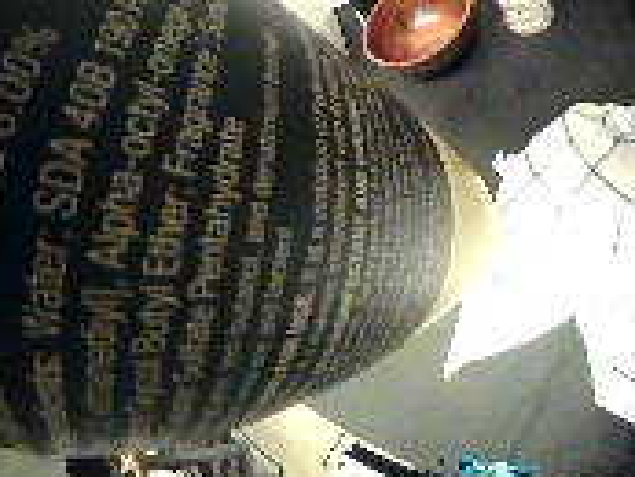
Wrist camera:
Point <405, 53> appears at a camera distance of 364 mm.
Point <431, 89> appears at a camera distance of 368 mm.
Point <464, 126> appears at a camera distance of 333 mm.
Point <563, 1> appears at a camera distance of 201 mm.
